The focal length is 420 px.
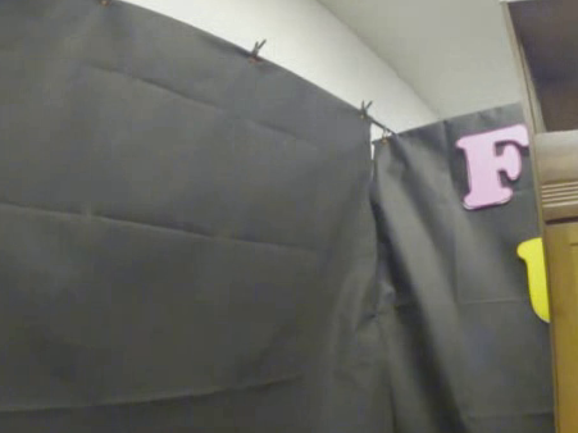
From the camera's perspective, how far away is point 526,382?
0.956m

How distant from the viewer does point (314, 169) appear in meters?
1.396

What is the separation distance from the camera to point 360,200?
1.558 meters

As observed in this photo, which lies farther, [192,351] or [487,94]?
[487,94]

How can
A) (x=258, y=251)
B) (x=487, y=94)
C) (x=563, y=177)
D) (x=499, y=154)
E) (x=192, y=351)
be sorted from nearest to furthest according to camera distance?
(x=563, y=177) < (x=192, y=351) < (x=258, y=251) < (x=499, y=154) < (x=487, y=94)

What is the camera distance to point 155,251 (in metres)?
0.890

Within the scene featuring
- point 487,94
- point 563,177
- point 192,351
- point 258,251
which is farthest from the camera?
point 487,94

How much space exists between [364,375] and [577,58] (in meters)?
1.203

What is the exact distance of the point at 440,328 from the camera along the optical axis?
1208mm

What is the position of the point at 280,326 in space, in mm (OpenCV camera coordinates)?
(-33, 321, 1061)

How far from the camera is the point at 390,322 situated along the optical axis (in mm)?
1297

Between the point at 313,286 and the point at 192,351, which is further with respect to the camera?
the point at 313,286

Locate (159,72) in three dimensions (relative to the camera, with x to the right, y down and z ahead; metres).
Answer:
(-0.387, -0.444, 1.023)

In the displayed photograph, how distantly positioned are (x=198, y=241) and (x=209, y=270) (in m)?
0.083

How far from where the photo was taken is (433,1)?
7.831 ft

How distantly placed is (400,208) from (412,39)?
6.582 feet

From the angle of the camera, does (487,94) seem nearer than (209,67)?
No

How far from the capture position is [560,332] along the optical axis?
41.2 cm

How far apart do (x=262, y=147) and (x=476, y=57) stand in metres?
2.369

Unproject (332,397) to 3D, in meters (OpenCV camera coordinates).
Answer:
(0.097, 0.581, 1.070)

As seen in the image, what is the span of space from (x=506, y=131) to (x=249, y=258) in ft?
3.524

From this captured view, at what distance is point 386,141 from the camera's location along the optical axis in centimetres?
172.8

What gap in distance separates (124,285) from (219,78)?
716mm
